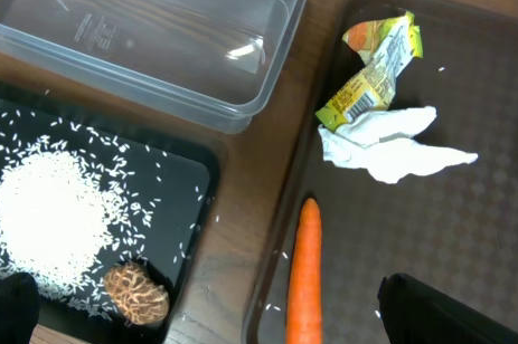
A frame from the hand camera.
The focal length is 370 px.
Suppose the image is mirrored across its horizontal midline. Is the black tray @ (135, 342) then right or left of centre?
left
Is a small rightward camera yaw a good way to centre the black tray @ (135, 342)?
no
Once the photo is flipped top to bottom, which side of the frame holds the white tissue @ (371, 145), right or left?
right
